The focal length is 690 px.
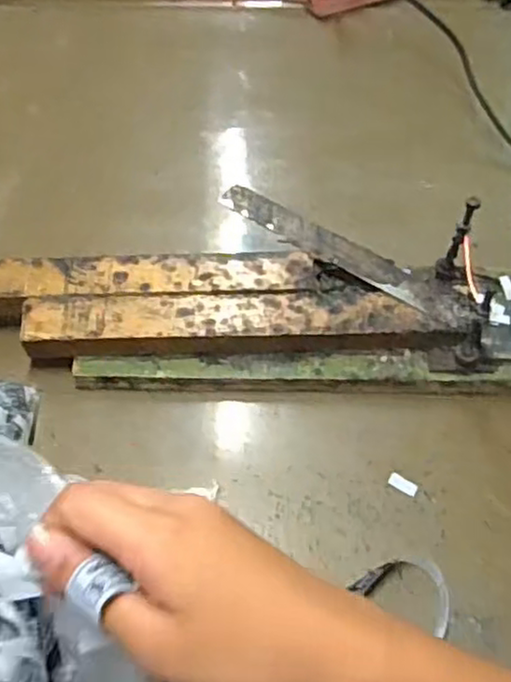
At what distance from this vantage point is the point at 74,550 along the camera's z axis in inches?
9.68

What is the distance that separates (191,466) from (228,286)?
0.134 metres

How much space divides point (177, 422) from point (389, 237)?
0.238 metres

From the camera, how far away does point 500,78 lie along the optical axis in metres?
0.722

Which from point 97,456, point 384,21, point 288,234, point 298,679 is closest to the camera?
point 298,679

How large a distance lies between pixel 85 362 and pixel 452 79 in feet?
1.591

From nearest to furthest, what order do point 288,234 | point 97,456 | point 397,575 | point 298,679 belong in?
point 298,679 → point 397,575 → point 97,456 → point 288,234

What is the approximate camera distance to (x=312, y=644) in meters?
0.232

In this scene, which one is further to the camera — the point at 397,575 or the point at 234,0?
the point at 234,0

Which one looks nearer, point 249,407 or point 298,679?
point 298,679

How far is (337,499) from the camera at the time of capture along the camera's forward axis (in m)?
0.463

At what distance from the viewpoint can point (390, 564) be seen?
1.429ft

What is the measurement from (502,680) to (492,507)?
0.686ft

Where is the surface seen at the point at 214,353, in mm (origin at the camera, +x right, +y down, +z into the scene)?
(-30, 10, 502)

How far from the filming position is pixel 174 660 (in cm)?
22.3

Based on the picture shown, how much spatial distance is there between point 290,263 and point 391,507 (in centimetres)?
19.3

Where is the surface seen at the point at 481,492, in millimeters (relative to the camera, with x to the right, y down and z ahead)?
(155, 104, 465)

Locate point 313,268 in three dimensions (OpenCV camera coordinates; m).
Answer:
(0.044, -0.054, 0.526)

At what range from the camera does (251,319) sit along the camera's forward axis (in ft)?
1.631

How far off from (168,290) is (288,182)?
177 millimetres

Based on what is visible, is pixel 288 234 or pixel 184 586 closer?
pixel 184 586

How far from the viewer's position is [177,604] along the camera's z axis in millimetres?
230

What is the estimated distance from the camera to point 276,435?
0.489m
